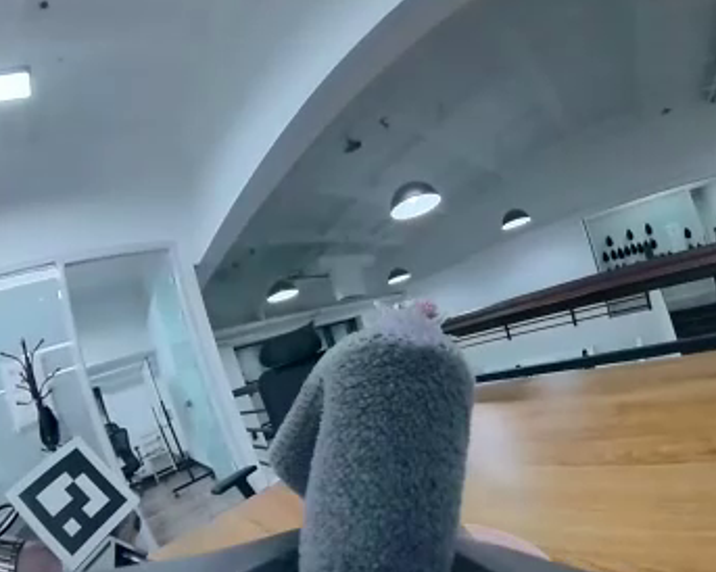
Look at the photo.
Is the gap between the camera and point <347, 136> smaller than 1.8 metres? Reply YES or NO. NO
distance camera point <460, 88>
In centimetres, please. The camera is 311.0 centimetres from point <460, 88>.
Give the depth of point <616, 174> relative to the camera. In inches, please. Depth: 155.0 inches.
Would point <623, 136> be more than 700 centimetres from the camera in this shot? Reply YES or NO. NO
